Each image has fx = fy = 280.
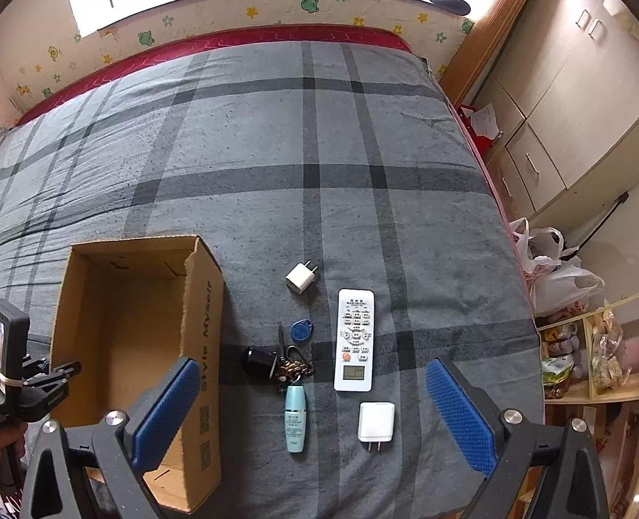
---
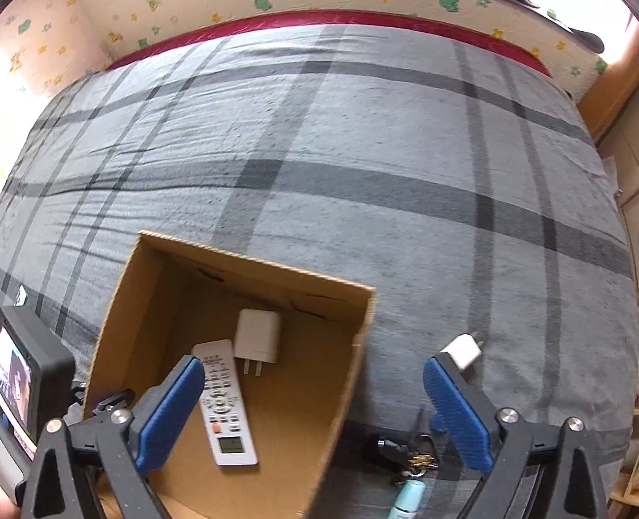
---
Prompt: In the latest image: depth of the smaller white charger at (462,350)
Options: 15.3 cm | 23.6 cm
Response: 23.6 cm

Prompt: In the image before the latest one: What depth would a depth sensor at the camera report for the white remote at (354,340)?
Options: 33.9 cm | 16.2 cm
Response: 33.9 cm

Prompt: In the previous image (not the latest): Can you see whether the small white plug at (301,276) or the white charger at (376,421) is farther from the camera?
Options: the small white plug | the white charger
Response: the small white plug

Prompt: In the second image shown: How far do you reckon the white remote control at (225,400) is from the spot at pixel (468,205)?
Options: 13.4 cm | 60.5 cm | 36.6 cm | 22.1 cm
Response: 36.6 cm

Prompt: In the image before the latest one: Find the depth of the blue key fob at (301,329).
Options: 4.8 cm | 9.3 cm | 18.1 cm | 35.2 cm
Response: 35.2 cm

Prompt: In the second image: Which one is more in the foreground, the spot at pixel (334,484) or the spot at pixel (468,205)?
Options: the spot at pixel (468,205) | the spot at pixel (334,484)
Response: the spot at pixel (334,484)

